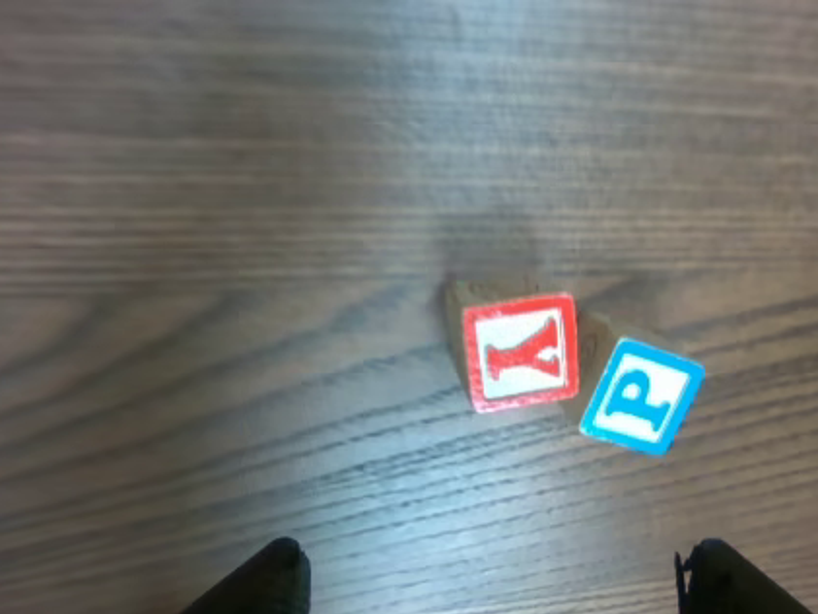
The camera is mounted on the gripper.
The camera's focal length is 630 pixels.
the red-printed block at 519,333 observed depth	16.4 cm
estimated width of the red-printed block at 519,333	3.0 cm
